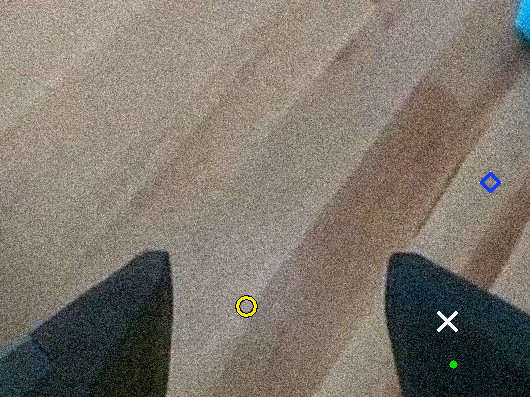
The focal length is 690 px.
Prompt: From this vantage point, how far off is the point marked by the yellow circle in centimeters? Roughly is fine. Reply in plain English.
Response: 31 centimeters from the camera.

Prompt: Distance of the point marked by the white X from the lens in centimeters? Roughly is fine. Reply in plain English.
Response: 8 centimeters or so.

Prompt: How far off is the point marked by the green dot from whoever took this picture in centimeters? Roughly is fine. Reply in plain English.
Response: The depth is 8 centimeters.

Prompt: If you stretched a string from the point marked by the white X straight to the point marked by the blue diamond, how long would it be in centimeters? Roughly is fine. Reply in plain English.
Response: I get 30 centimeters.

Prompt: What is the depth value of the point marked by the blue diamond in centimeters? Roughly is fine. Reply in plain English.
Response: That's 37 centimeters.

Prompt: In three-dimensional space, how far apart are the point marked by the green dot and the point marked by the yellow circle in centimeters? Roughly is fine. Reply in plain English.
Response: Approximately 23 centimeters.

